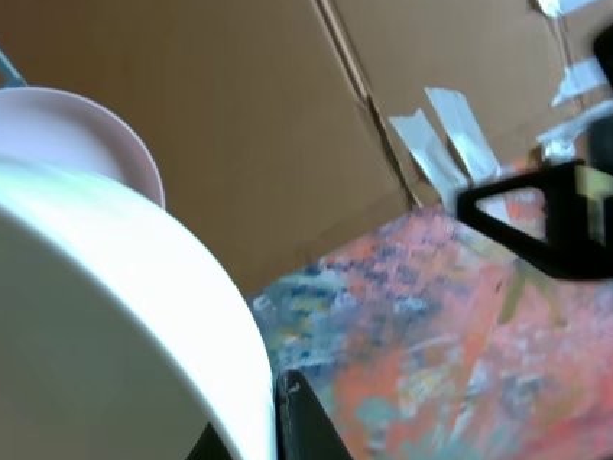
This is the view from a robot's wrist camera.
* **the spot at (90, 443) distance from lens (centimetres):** 12.3
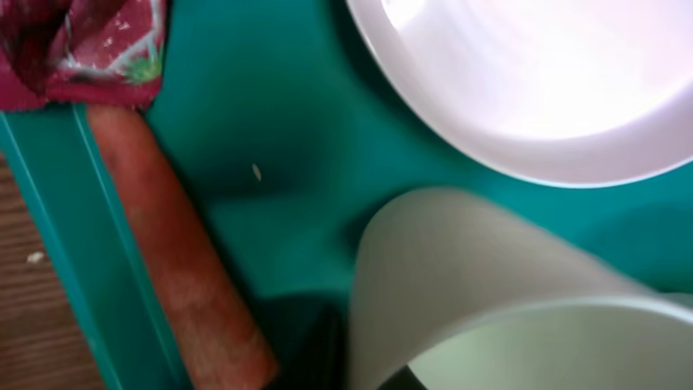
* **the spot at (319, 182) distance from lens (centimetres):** 13.7
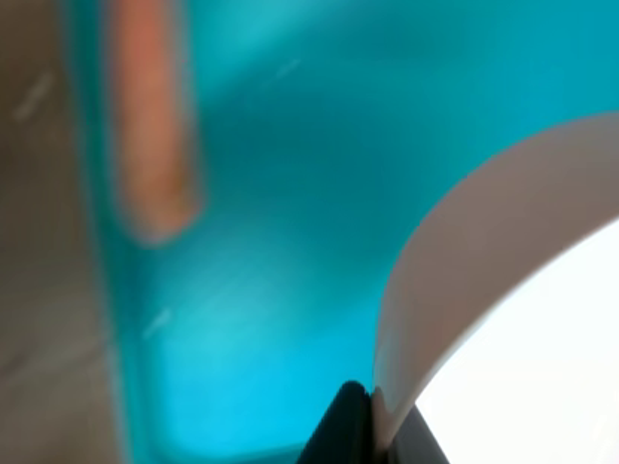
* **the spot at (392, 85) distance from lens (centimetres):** 21.1
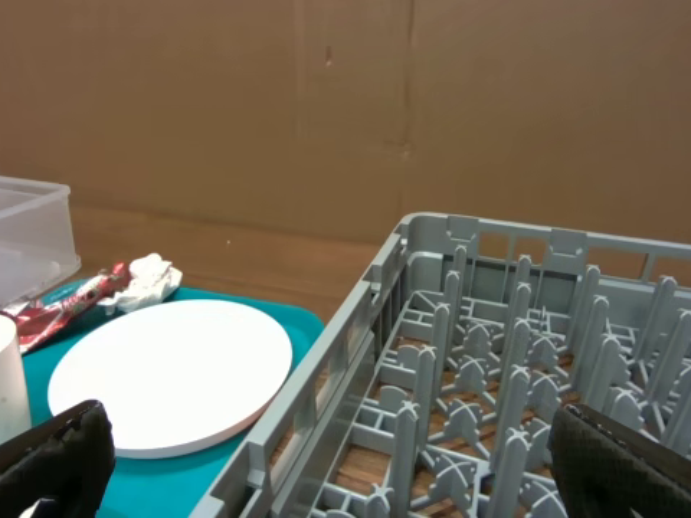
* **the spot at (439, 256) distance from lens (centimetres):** 47.7
